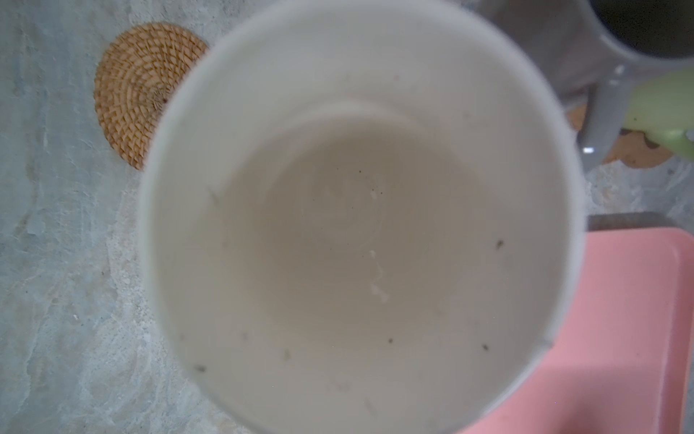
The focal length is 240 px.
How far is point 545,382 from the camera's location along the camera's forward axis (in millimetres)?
230

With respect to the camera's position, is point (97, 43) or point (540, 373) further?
point (540, 373)

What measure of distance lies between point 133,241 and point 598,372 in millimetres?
440

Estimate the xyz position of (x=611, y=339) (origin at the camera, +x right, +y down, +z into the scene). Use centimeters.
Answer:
(25.7, 9.4, 22.6)

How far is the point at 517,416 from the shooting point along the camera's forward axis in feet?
0.77

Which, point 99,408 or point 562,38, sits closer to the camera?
point 562,38

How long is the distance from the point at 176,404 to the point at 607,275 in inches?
16.15

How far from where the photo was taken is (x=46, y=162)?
200 millimetres

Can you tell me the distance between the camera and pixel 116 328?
217 mm

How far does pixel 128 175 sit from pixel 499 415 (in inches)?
15.50

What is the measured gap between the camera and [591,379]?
0.23 metres

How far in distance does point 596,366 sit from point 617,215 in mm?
133

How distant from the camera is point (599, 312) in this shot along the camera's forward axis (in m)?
0.22

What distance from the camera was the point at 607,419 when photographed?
235mm

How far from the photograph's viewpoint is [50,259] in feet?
0.69

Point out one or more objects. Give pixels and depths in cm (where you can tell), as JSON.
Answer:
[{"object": "pale-inside ceramic mug", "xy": [357, 225]}, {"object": "woven rattan coaster", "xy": [138, 89], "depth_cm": 19.1}]

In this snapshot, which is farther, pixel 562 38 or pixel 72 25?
pixel 72 25

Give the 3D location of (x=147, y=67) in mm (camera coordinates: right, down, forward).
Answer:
(-146, -119, 189)
